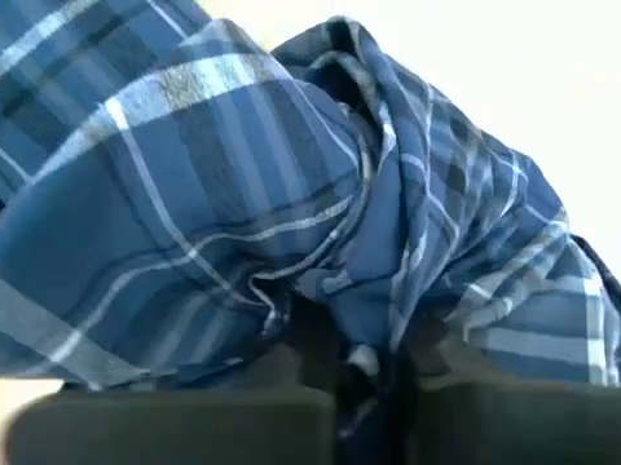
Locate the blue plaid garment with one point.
x=362, y=339
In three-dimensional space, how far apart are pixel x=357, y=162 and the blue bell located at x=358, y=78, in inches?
no blue bell in view
